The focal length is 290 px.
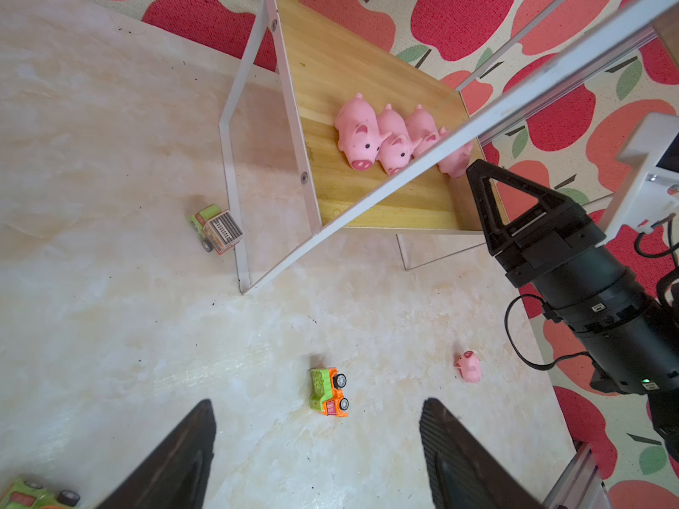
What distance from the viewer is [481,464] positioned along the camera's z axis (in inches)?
2.67

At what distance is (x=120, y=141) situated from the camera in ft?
0.88

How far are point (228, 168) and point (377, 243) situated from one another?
0.802 feet

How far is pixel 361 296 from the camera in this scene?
40.5 centimetres

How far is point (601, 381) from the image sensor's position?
10.02 inches

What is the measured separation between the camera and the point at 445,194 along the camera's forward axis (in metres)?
0.29

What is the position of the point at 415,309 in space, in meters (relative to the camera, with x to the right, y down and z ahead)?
(0.120, 0.082, 0.468)

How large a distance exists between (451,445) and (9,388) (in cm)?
27.9

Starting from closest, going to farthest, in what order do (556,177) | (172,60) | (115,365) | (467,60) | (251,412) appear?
(115,365)
(251,412)
(172,60)
(467,60)
(556,177)

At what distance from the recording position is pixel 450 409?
44.8cm

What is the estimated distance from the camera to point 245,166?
0.35 m

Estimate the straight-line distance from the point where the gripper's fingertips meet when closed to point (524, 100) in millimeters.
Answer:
121

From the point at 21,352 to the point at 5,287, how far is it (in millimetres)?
47

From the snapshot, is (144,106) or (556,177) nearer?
(144,106)

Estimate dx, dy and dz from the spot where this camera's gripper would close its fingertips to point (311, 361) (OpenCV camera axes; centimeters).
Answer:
(-2.6, 6.6, 23.4)

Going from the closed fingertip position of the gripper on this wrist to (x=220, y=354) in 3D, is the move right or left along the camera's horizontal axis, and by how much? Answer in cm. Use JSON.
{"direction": "left", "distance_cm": 10.9}

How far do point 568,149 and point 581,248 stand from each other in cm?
63.0

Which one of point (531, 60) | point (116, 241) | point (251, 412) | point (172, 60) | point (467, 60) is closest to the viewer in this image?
point (116, 241)

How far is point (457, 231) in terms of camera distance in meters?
0.29

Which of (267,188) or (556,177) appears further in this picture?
(556,177)

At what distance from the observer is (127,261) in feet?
0.80

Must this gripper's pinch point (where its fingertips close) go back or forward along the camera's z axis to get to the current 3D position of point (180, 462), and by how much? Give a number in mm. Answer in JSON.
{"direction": "back", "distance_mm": 26}

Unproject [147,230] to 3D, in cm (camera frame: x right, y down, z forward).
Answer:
(-18.6, -2.2, 26.1)

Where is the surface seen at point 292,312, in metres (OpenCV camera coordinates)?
(-0.056, 0.063, 0.331)

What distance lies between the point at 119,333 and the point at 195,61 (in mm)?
318

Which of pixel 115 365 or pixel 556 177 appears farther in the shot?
pixel 556 177

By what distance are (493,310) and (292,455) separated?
0.50 meters
